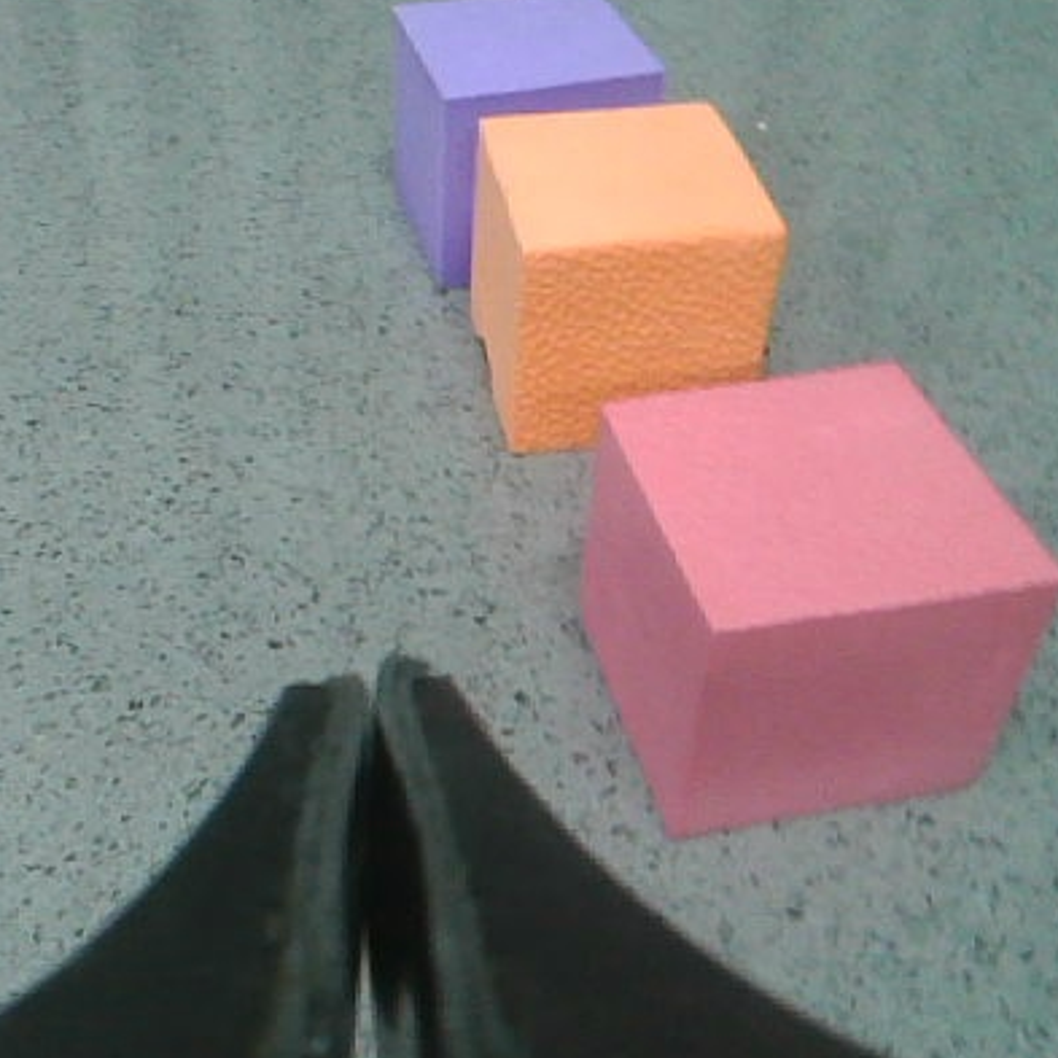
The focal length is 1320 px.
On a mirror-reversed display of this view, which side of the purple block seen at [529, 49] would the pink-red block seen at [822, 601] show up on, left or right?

left

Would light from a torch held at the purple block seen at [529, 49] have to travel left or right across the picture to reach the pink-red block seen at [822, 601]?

right

